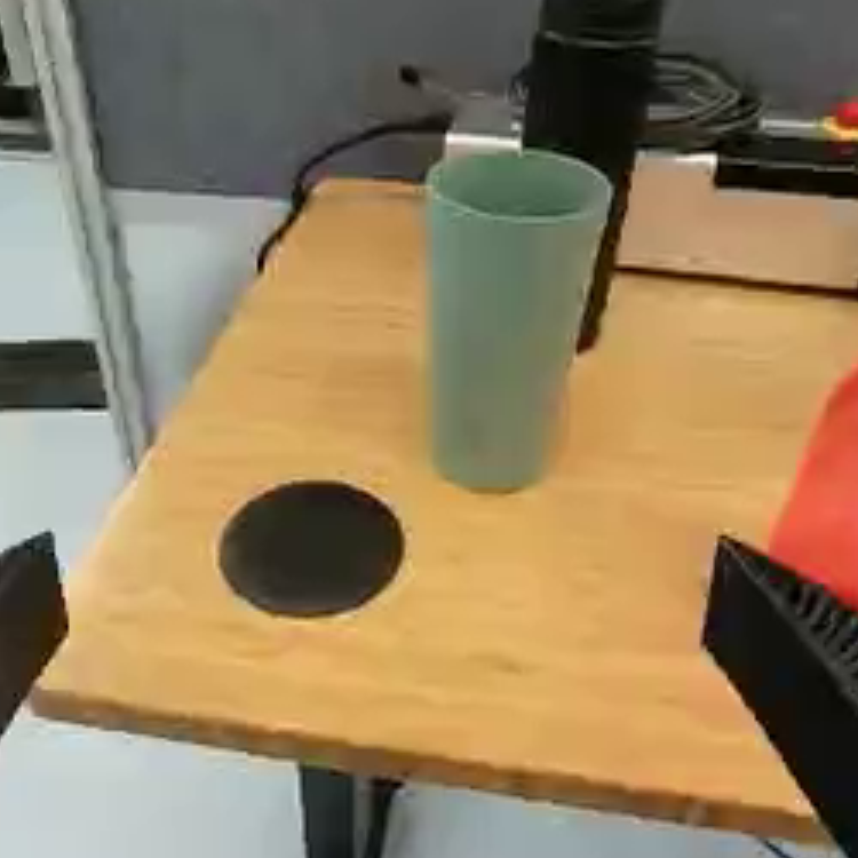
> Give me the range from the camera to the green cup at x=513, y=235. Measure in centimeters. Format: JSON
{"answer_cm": 35.9}
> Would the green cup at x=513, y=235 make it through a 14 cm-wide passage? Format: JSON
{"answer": true}
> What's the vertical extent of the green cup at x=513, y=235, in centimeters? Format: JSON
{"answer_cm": 16.6}
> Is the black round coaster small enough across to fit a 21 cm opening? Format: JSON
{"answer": true}
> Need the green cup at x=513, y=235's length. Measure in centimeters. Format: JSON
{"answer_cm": 18.0}
